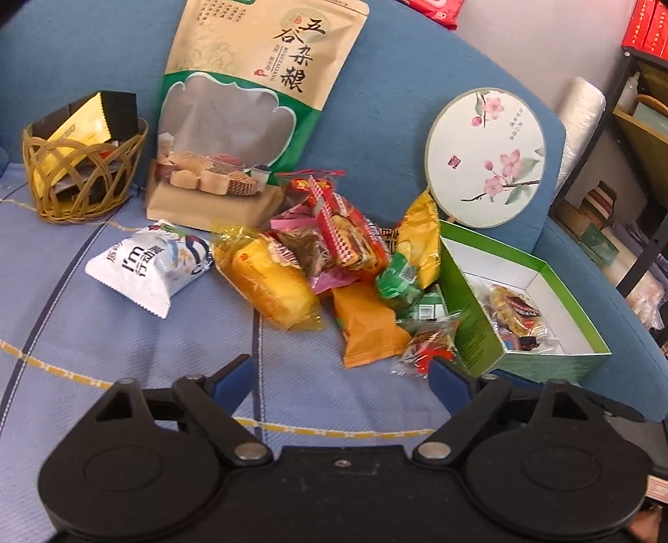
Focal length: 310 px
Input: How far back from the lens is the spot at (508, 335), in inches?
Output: 13.3 inches
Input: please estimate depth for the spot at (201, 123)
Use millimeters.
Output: 232 millimeters
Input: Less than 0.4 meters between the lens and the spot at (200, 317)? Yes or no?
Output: yes
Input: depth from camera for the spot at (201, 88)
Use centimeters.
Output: 21.7 centimeters
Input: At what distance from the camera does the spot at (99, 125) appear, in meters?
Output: 0.167 meters
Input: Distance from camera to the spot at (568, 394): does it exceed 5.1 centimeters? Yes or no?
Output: yes
